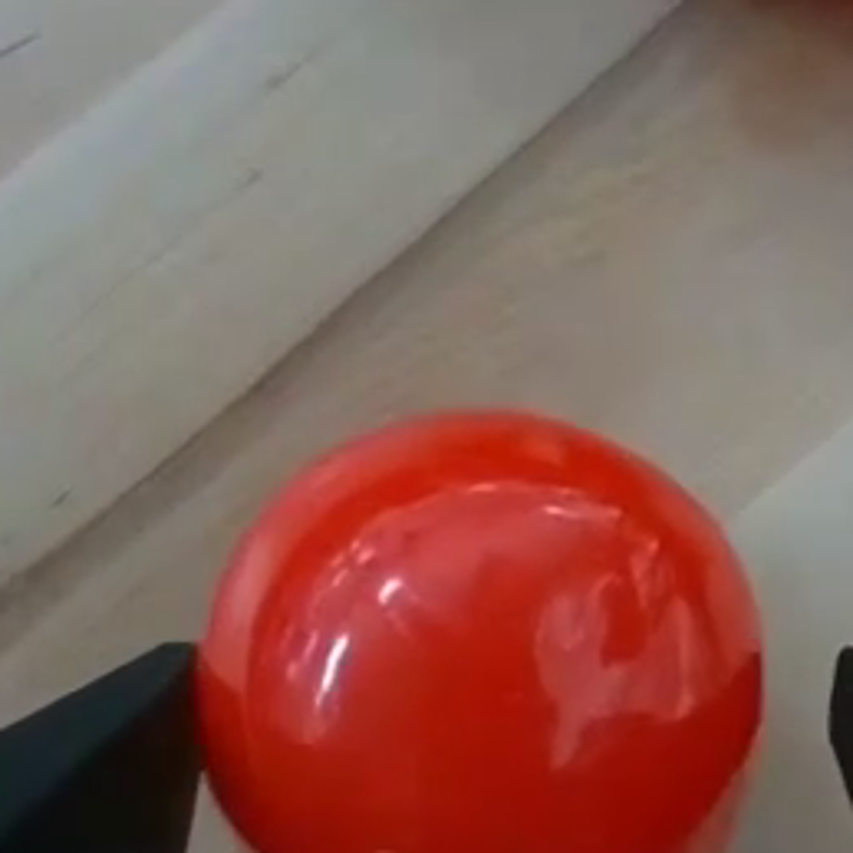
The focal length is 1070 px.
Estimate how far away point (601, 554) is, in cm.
8.8
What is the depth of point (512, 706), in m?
0.09
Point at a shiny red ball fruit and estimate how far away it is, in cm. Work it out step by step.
Location: (479, 693)
Edges: (199, 699), (762, 699)
Span in pixels = 762 − 199 = 563 px
True span ≈ 4.9 cm
Depth = focal length × true span ÷ span in pixels = 1070 × 4.9 ÷ 563 = 9.3 cm
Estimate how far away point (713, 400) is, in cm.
13.0
